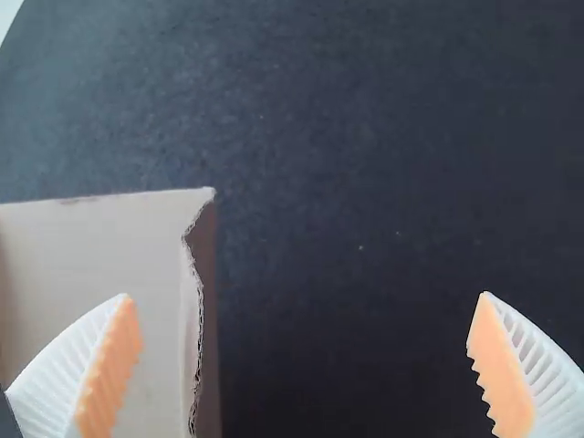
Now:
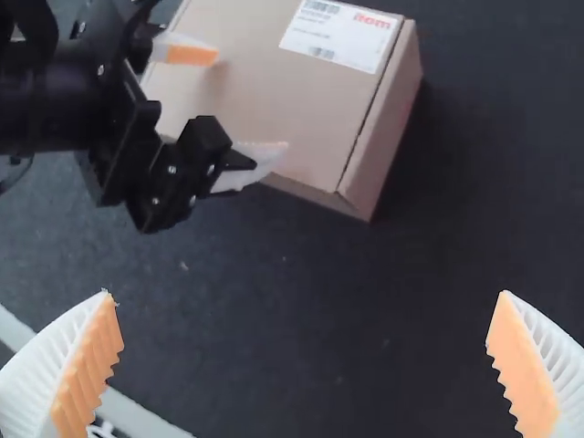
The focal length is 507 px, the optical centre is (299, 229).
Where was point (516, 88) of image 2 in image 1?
out of view
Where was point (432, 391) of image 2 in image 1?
out of view
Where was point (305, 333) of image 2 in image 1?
out of view
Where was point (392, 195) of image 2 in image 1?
out of view
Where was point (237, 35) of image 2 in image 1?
out of view
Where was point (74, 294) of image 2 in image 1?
out of view
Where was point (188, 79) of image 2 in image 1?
out of view
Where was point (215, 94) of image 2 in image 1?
out of view
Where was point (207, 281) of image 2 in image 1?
out of view
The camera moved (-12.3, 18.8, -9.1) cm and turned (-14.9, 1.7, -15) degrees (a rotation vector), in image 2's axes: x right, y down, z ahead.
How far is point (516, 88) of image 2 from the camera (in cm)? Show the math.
Match in image 1: out of view, so can't triangulate
Estimated depth: about 35.0 cm
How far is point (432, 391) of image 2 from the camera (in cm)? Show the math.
Match in image 1: out of view, so can't triangulate
Estimated depth: about 33.4 cm
